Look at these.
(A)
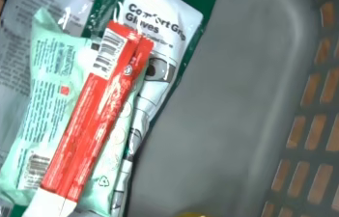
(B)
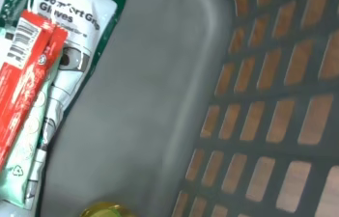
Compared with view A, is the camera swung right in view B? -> yes
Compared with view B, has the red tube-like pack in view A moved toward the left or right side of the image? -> right
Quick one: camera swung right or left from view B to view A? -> left
